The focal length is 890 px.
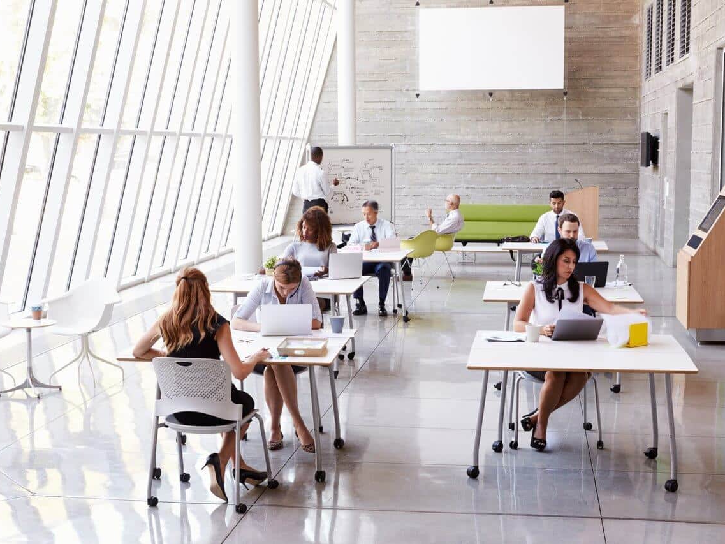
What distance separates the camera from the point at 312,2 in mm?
16996

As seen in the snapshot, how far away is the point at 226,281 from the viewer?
7663mm

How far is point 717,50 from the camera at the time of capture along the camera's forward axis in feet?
31.6

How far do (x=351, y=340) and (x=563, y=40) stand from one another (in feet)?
37.4

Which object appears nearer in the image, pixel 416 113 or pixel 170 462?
pixel 170 462

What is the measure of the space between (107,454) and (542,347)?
264cm

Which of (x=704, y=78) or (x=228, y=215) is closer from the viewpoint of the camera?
(x=704, y=78)

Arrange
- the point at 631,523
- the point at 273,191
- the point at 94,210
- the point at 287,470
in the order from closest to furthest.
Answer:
the point at 631,523
the point at 287,470
the point at 94,210
the point at 273,191

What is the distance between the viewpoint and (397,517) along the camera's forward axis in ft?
14.4

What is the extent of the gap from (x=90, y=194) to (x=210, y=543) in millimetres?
6948

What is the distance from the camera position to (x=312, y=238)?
7.95 metres

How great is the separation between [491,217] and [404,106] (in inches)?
148

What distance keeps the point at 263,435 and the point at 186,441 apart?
1.07m

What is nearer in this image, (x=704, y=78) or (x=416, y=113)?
(x=704, y=78)

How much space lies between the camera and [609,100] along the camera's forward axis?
59.3 feet

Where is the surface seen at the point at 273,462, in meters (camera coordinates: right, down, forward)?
(-0.52, 1.11, 5.20)

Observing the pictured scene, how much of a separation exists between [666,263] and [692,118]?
230cm

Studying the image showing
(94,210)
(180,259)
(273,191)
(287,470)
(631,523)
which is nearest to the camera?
(631,523)

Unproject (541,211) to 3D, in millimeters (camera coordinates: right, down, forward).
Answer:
(3287, -1116, 16466)

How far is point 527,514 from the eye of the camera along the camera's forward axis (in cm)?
439

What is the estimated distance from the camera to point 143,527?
430 cm

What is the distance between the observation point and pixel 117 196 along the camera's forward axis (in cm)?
1111

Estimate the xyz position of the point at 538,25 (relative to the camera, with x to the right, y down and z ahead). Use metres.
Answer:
(3.48, -4.87, 17.69)
